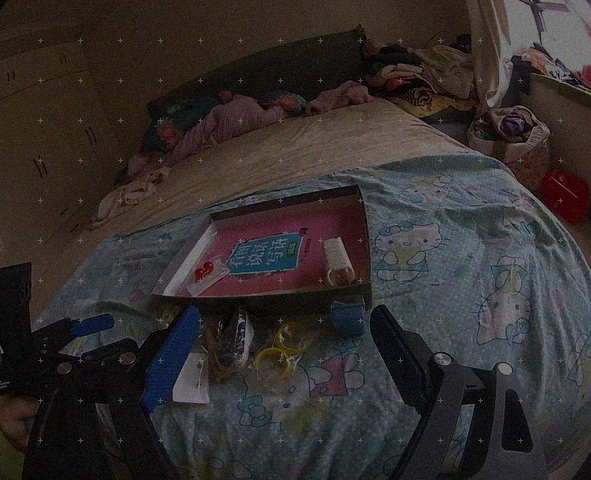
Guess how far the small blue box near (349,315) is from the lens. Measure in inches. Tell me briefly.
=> The depth is 8.5 in.
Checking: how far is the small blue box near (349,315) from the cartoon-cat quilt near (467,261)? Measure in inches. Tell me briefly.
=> Somewhere around 6.8 in.
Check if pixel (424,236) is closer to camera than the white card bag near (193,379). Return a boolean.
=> False
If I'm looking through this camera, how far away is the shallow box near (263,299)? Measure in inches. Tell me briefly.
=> Roughly 10.2 in from the viewpoint.
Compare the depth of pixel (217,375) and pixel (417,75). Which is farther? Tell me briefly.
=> Looks like pixel (417,75).
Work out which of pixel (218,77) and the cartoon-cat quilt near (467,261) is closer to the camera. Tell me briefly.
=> The cartoon-cat quilt near (467,261), by the look of it.
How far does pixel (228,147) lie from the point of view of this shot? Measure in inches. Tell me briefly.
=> That's 50.2 in.
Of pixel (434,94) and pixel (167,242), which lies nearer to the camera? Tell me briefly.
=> Pixel (167,242), by the look of it.
